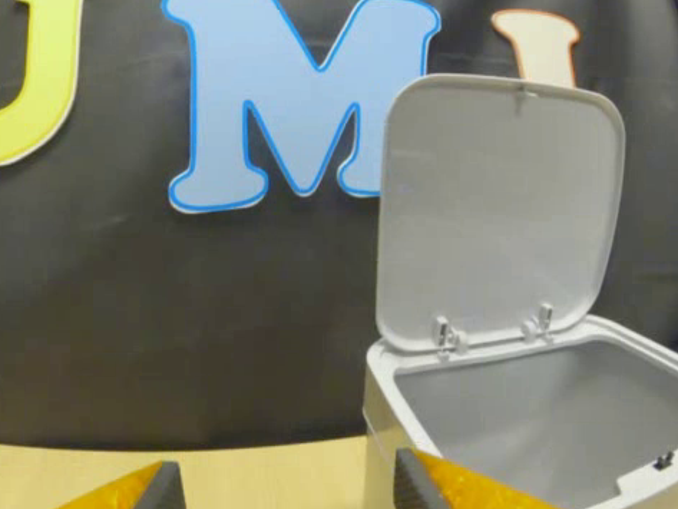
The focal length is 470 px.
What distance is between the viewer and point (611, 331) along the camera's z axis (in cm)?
31.9

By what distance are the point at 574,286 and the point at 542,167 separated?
0.119m

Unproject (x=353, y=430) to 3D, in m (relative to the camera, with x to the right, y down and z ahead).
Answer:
(0.030, 0.321, 0.690)

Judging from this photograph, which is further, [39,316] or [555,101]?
[39,316]

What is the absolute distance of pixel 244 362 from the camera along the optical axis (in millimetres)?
607

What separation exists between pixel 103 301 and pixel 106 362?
100mm

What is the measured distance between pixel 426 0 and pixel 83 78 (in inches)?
19.08

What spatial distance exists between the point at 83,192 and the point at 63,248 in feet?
0.281

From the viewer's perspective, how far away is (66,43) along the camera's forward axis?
1.470 feet

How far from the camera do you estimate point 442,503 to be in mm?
105

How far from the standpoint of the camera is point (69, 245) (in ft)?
1.648

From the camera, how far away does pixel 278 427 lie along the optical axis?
0.648 meters

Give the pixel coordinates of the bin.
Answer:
(556, 450)

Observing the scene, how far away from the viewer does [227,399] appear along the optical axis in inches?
24.11

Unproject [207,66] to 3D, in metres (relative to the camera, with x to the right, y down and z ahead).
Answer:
(-0.153, -0.261, 0.497)

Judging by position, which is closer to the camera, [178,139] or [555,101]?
[555,101]

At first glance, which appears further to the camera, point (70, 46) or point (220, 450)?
point (220, 450)

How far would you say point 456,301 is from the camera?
0.326m
